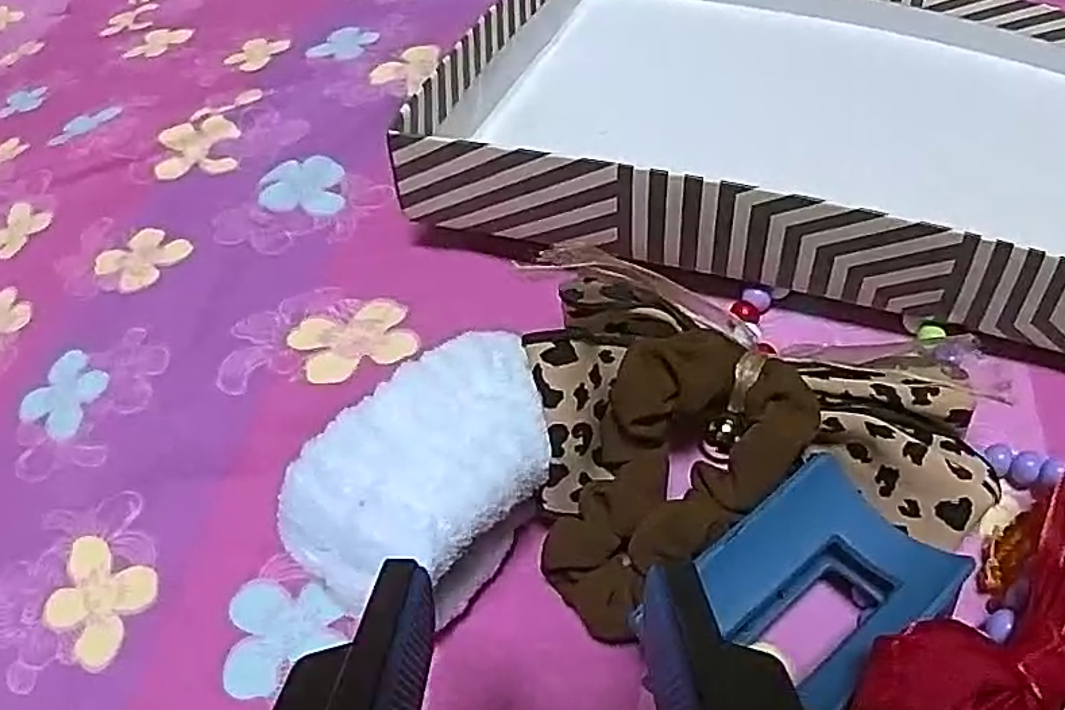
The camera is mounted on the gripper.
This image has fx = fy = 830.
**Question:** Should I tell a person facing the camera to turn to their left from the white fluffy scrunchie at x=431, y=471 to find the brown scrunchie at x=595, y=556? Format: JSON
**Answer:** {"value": "yes"}

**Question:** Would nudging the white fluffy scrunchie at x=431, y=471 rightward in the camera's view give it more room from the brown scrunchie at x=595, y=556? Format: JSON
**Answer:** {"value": "no"}

